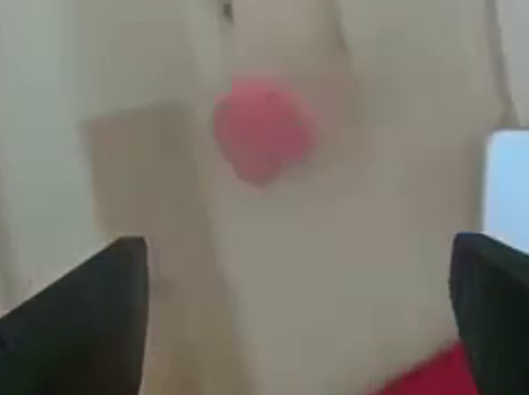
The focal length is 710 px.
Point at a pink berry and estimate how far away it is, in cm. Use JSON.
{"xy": [261, 129], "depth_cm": 21.9}
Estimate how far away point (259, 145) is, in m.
0.220
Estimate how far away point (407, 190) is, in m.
0.211
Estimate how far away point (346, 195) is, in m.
0.215
